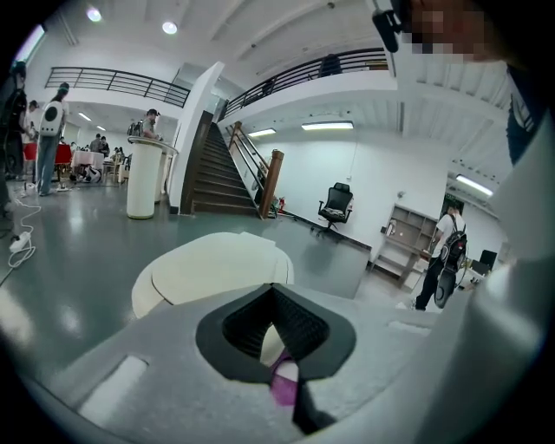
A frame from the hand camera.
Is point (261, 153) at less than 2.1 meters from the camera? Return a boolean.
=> false
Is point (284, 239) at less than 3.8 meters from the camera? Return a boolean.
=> true
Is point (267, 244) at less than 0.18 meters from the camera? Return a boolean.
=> false
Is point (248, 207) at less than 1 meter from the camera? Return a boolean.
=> false
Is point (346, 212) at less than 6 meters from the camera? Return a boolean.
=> true
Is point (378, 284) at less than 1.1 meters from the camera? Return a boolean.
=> false
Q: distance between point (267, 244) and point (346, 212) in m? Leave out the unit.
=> 2.50
